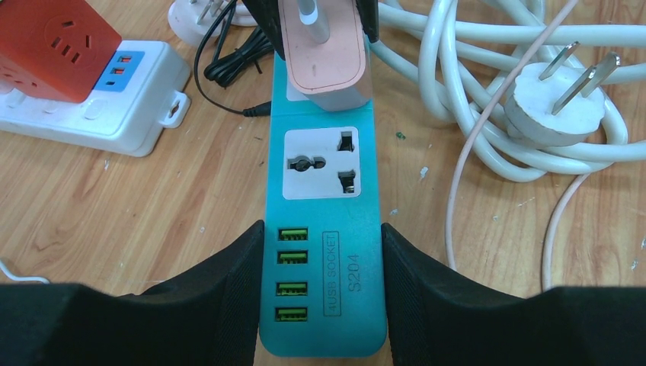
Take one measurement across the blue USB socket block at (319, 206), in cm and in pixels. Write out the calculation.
True span ≈ 4.7 cm
Opposite edges: (267, 206), (379, 208)
Span in the image = √((379 − 267)² + (208 − 206)²) = 112 px
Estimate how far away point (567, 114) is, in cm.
11.6
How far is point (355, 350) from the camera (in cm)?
11.7
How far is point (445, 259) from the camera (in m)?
0.153
